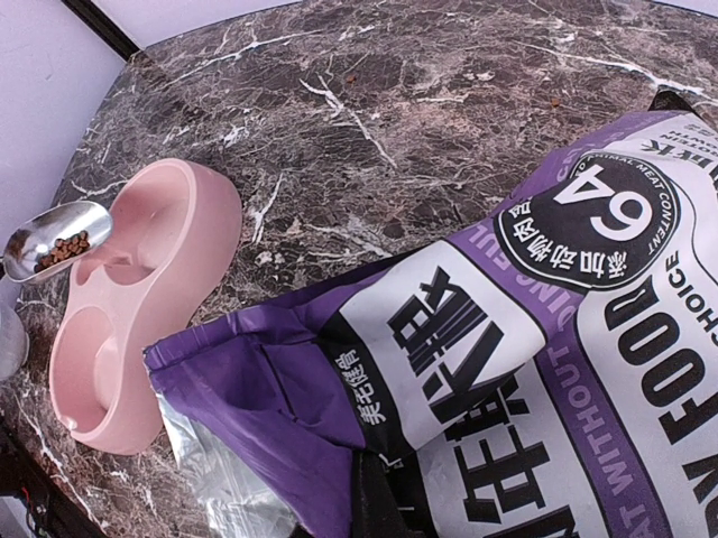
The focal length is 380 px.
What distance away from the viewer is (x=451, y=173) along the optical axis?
0.285 meters

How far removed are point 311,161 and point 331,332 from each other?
0.778 feet

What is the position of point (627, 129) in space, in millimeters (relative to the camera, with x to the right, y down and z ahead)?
(122, -62, 130)

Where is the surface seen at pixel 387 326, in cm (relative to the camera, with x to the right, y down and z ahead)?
(1.2, 1.8, 11.9)

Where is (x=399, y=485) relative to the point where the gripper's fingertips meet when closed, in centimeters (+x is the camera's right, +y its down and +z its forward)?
(1.5, 1.1, 0.6)

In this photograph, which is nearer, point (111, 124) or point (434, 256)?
point (434, 256)

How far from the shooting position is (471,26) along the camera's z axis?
33.0 centimetres

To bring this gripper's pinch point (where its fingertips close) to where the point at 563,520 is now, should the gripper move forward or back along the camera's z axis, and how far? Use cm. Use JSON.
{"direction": "back", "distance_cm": 2.6}

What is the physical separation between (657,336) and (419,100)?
0.969 feet

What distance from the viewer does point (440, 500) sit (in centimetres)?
9.1

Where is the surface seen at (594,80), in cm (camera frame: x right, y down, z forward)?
(22.0, -17.0, 26.7)

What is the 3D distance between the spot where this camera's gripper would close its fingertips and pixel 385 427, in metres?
0.015

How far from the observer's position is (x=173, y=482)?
279mm

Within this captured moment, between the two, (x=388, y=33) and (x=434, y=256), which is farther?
(x=388, y=33)

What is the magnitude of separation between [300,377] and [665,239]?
0.377 feet

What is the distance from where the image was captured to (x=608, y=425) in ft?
0.256

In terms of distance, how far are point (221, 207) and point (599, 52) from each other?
0.387 meters

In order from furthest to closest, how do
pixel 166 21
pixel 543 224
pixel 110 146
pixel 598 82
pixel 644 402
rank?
pixel 166 21 > pixel 110 146 > pixel 598 82 > pixel 543 224 > pixel 644 402

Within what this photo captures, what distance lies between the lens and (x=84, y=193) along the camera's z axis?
47.4 cm

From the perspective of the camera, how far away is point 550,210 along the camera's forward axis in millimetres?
104

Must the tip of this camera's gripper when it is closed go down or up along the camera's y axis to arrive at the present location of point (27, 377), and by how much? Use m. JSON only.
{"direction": "down", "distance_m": 0.102}

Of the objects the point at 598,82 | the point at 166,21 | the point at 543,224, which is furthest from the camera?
the point at 166,21

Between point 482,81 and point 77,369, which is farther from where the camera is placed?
point 77,369

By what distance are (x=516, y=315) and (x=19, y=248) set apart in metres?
0.378

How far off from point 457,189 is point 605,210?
0.190 m

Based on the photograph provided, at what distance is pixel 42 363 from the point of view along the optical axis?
1.301ft

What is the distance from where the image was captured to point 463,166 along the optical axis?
284 millimetres
